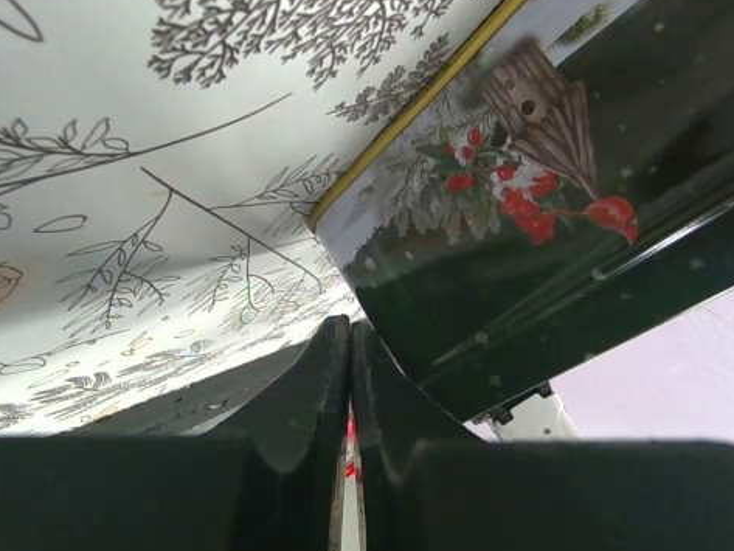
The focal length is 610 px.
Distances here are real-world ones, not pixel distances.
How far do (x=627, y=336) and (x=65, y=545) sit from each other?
0.089 metres

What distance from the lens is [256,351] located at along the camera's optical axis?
270 mm

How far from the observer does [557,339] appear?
4.16 inches

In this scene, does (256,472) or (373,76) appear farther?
(373,76)

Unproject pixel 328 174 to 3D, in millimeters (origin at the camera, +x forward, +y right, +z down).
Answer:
(122, -8, -20)

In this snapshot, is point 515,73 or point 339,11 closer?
point 339,11

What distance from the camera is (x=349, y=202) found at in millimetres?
127

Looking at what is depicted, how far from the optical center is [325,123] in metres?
0.100

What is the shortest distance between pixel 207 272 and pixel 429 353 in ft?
0.169

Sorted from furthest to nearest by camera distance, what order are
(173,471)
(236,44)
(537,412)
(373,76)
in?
(537,412) → (373,76) → (236,44) → (173,471)

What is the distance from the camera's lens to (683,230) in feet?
0.295

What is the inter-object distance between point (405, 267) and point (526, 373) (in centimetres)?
3.0

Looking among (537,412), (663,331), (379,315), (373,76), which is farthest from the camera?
(663,331)

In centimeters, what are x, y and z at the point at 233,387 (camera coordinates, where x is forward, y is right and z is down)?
(31.8, -7.0, 5.8)

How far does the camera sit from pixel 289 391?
0.095 meters

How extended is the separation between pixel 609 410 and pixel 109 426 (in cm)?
78.5

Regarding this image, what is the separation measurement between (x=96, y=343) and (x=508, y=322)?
0.089m

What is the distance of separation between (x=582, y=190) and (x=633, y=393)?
0.846 m

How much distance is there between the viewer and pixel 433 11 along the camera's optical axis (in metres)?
0.086

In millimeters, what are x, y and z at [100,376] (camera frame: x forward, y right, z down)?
(161, -71, 27)

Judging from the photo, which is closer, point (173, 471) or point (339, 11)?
point (173, 471)

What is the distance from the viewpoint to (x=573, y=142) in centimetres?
9.6

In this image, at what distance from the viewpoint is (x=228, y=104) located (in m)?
0.078
